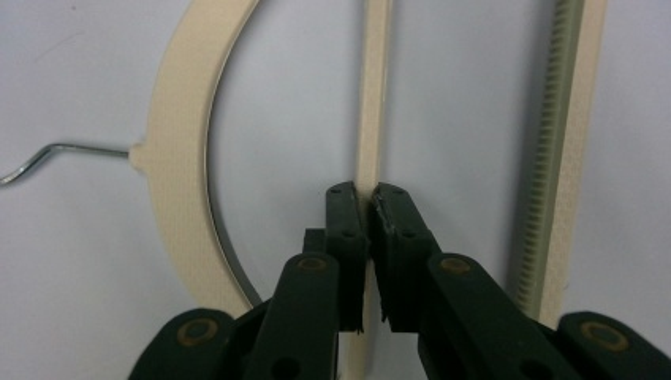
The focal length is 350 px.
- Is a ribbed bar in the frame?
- yes
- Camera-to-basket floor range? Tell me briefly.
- I don't see any basket floor in this image.
